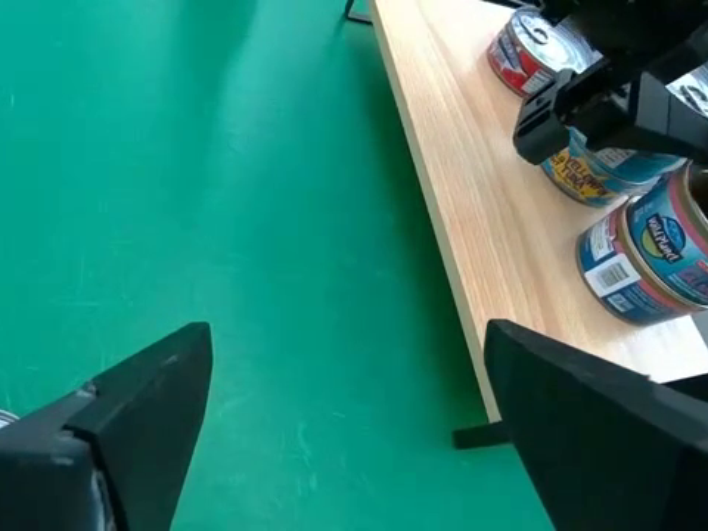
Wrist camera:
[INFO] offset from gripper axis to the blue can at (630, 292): Right: 8.0 in / down: 2.7 in.
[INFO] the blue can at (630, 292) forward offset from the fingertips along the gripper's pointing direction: 7.3 in.
